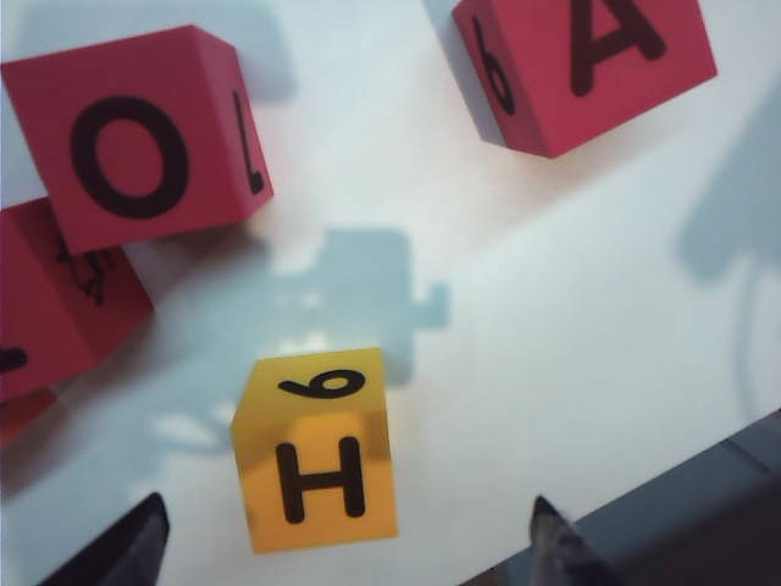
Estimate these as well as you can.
### Using pixel coordinates with the origin at the top-left corner, does the yellow block near (310, 420) have a larger x value than the red block near (137, 122)? Answer in JSON.
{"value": "yes"}

### If the pink block near (68, 308) were moved slightly leftward in the frame, would it get farther from the yellow block near (310, 420) in the image? Answer in JSON.
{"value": "yes"}

### Cropping away the lower part of the picture bit by bit, which of the pink block near (68, 308) or the yellow block near (310, 420) is the last to remain? Answer in JSON.
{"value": "the pink block"}

### Cropping in from just one edge, from which edge, top or bottom, would the yellow block near (310, 420) survive longer than the pink block near (68, 308)? Answer in JSON.
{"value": "top"}

